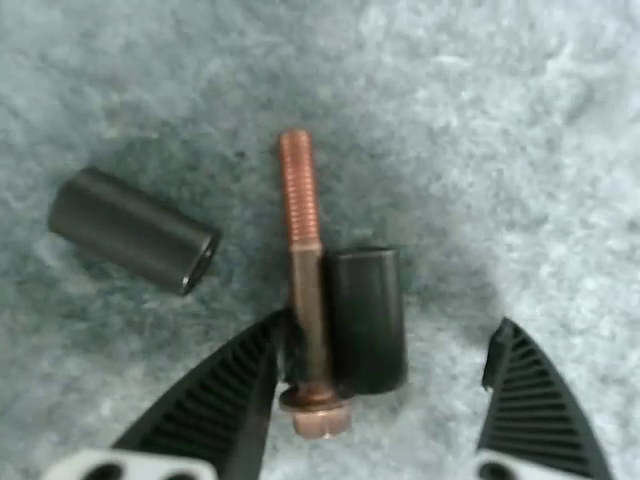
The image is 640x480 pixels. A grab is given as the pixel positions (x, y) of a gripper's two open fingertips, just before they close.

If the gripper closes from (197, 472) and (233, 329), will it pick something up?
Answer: No

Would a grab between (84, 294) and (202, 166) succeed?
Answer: Yes

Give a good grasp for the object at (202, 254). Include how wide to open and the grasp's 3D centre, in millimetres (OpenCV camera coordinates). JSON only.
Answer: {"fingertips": [[103, 305], [181, 157]], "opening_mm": 41, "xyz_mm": [-46, -2, 111]}

